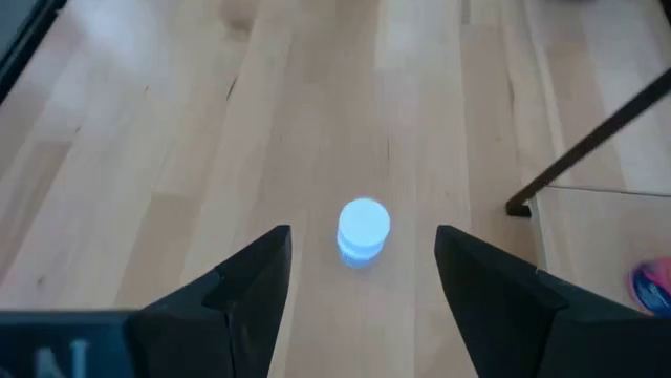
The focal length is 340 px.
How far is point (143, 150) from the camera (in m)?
0.32
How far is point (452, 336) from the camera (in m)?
0.25
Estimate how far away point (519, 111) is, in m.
0.34
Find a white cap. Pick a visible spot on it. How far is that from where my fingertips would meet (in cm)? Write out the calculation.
Where the fingertips would meet: pixel (366, 246), depth ≈ 10.9 cm
White cap: pixel (364, 222), depth ≈ 22.5 cm
Ahead = object depth - fingertip depth = 22.5 - 10.9 = 11.6 cm
Right of the fingertips ≈ 1.0 cm
Down from the fingertips ≈ 0.4 cm
Straight-line distance = √(ahead² + right² + down²) = √(11.6² + 1.0² + 0.4²) = 11.6 cm
